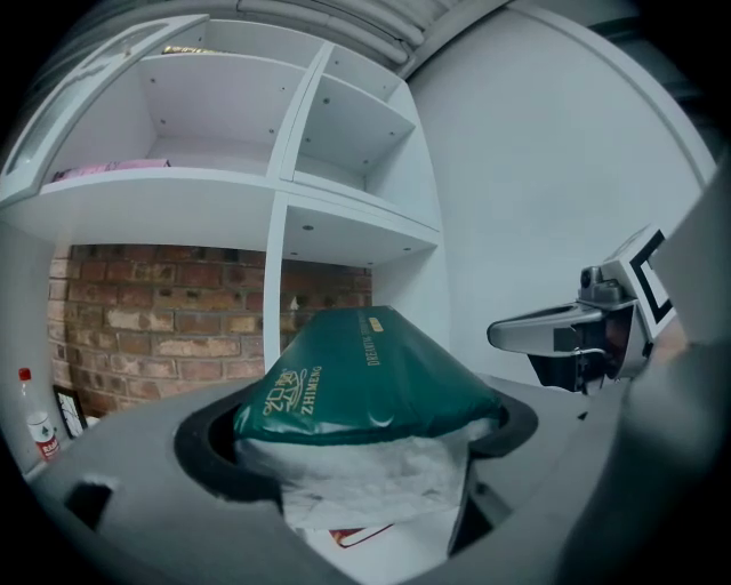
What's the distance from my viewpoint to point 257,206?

Roughly 18.5 centimeters.

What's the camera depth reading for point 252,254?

I'd estimate 39.7 centimeters.

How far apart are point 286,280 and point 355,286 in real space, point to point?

I'd say 21.5 centimeters.

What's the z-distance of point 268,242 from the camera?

It's roughly 15.4 centimeters from the lens.

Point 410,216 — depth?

Maybe 26.6 centimeters.

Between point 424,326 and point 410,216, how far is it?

It's about 20.4 centimeters.

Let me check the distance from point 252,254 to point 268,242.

Roughly 31.8 centimeters in a straight line.

